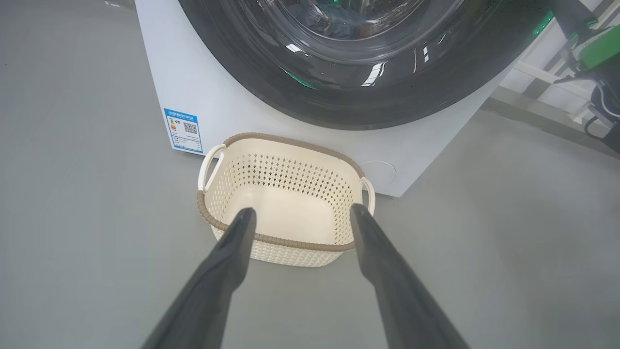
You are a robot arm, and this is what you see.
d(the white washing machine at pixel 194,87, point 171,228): 10.1in.
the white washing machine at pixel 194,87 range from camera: 16.3in.
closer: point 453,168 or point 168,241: Point 168,241.
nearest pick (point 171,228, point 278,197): Point 171,228.
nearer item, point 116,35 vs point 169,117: Point 169,117.
